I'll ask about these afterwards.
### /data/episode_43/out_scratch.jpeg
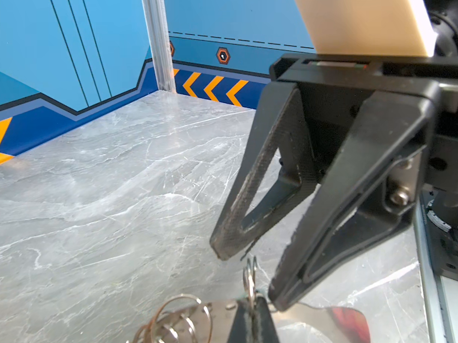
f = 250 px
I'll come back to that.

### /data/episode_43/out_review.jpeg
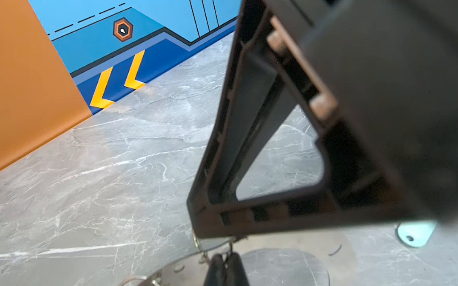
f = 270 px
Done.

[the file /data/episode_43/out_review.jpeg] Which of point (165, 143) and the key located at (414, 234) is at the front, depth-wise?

The key located at (414, 234)

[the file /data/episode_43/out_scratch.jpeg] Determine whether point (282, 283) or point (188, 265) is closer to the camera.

Point (282, 283)

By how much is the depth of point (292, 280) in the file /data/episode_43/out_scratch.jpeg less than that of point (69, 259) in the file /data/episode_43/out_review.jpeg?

230mm

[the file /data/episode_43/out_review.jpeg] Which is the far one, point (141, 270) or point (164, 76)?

Point (164, 76)

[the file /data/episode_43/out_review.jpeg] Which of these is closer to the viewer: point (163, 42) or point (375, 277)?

Point (375, 277)

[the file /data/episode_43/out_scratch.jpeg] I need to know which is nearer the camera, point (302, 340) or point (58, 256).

Point (302, 340)

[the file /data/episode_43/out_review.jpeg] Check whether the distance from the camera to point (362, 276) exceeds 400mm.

Nope

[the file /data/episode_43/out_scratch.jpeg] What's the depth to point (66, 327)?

273mm

